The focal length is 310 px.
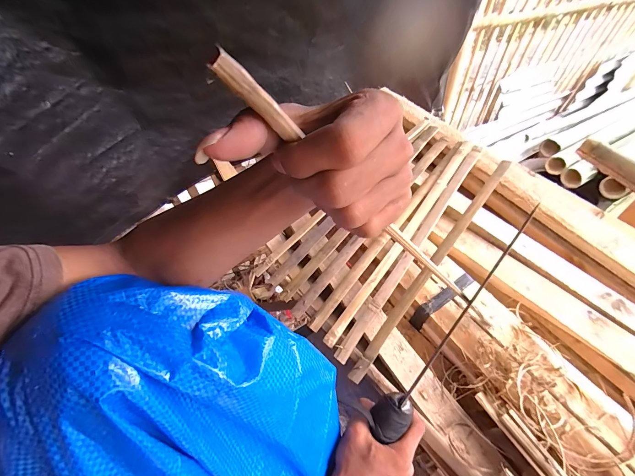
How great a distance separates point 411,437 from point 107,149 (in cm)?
77.5

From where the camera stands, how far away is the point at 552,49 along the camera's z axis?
1477mm

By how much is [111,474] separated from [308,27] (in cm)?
89.6

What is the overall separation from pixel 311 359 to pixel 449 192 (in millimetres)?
438

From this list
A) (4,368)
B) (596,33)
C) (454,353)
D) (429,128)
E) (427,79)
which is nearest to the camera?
(4,368)

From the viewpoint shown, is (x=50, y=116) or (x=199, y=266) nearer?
(x=199, y=266)

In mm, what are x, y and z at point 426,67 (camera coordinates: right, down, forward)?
(359, -561, 1005)

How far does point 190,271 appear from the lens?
26.5 cm

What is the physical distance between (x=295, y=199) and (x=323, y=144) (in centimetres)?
10.7

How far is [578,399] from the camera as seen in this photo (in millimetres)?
396

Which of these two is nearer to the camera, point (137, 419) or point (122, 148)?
point (137, 419)

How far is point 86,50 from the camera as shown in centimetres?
55.7

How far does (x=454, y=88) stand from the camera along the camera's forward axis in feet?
4.38

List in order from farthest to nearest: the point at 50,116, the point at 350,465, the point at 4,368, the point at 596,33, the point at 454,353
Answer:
the point at 596,33, the point at 50,116, the point at 454,353, the point at 350,465, the point at 4,368

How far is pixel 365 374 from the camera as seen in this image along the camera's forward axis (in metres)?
0.48

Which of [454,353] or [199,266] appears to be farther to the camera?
[454,353]

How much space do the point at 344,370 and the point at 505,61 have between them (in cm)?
157.9

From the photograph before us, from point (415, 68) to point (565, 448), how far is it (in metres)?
1.04

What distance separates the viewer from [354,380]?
0.47m

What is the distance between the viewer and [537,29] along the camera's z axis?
135.4 centimetres

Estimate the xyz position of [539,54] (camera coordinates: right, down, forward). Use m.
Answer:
(1.029, -0.852, 1.418)

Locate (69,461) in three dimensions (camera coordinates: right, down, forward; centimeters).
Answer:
(-15.5, 14.0, 19.2)

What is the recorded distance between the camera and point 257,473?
0.958 feet
